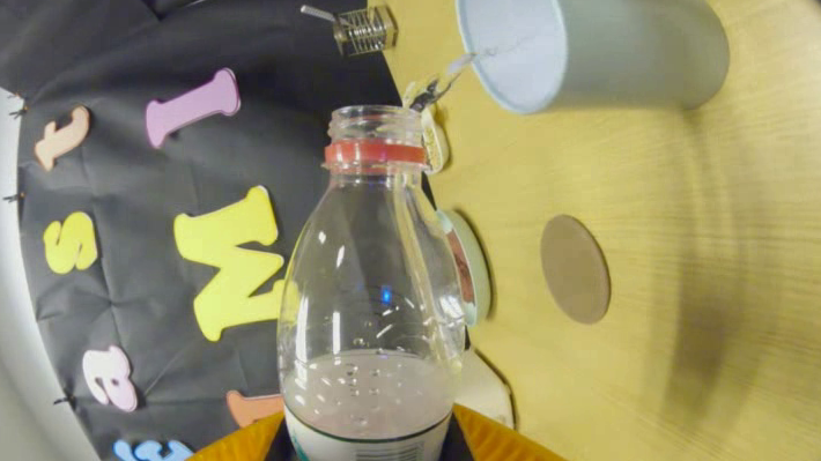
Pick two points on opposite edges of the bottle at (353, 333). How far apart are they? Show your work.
True span ≈ 5.5 cm
Edges: (278, 333), (465, 333)
Span in pixels = 465 − 278 = 187 px
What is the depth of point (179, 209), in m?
0.877
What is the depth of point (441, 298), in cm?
10.3
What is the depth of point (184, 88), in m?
0.834
